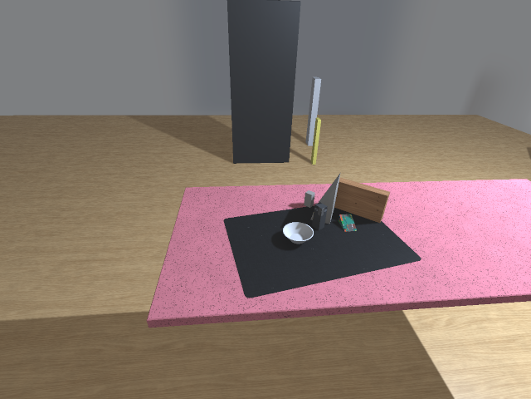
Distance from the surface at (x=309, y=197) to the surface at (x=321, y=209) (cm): 13.8
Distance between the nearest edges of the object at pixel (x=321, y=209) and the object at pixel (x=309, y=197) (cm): 9.1
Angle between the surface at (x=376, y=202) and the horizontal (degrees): 89
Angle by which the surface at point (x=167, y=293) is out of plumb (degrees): 90
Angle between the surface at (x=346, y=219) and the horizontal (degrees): 24
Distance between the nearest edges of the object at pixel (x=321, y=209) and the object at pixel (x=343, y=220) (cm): 5.9
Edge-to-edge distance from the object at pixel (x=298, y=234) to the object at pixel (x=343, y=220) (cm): 11.6
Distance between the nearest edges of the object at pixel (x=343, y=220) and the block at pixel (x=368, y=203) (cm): 4.3
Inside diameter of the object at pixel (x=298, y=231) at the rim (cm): 8.6
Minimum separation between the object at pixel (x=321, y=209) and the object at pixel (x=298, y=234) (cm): 3.7
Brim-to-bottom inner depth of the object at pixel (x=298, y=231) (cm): 2.6
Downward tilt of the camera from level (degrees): 32
